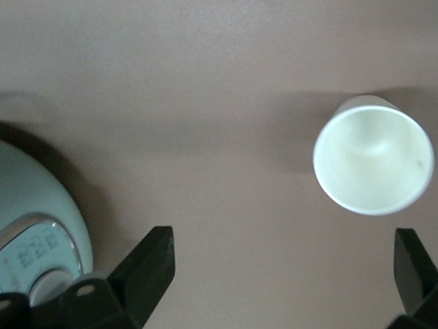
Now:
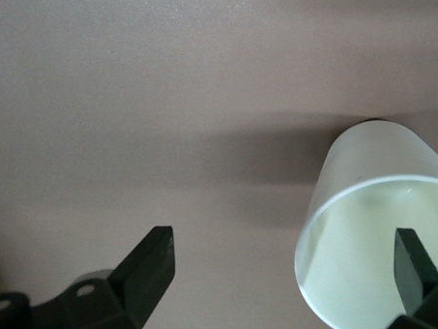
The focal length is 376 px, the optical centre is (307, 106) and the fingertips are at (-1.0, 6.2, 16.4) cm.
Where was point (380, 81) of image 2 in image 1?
[367, 70]
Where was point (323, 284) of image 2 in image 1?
[329, 177]
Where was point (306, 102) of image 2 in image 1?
[319, 84]
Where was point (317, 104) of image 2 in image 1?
[327, 85]
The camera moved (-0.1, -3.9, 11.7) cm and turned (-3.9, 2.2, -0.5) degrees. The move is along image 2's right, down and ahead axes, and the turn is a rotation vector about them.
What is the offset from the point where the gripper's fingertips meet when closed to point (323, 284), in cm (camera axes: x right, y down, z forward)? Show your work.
In image 1: (329, 177)
Lens distortion: small
Corrected for the turn = (329, 177) rotated by (3.9, -2.2, 0.5) degrees = (314, 151)
Parallax in y = 151 - 284 = -133 px
Pixels from centre = 151 - 106 = 45 px
Depth = (focal length × move down - pixels from centre × move ahead) / parallax = (376 × (-3.9) - 45 × 11.7) / (-133) = (-1466.4 - 526.5) / (-133) = -1992.9 / (-133) = 15.0 cm
Right of the camera = (x - centre x) × depth / focal length = (323 - 307) × 15.0 / 376 = 0.6 cm
Down from the camera = (y - centre y) × depth / focal length = (284 - 106) × 15.0 / 376 = 7.1 cm
From the fingertips = (right, down, depth) - fingertips = (0.6, 7.1, 15.0) - (-1.0, 6.2, 16.4) = (1.6, 0.9, -1.4) cm
Between the fingers? yes
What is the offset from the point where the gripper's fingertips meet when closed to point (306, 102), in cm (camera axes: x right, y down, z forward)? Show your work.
In image 1: (319, 84)
Lens distortion: small
Corrected for the turn = (319, 84) rotated by (3.9, -2.2, 0.5) degrees = (305, 58)
Parallax in y = 58 - 102 = -44 px
Pixels from centre = 58 - 106 = -48 px
Depth = (focal length × move down - pixels from centre × move ahead) / parallax = (376 × (-3.9) - (-48) × 11.7) / (-44) = (-1466.4 - (-561.6)) / (-44) = -904.8 / (-44) = 20.6 cm
Right of the camera = (x - centre x) × depth / focal length = (306 - 307) × 20.6 / 376 = -0.1 cm
Down from the camera = (y - centre y) × depth / focal length = (102 - 106) × 20.6 / 376 = -0.2 cm
From the fingertips = (right, down, depth) - fingertips = (-0.1, -0.2, 20.6) - (-1.0, 6.2, 16.4) = (0.9, -6.4, 4.2) cm
Between the fingers? no
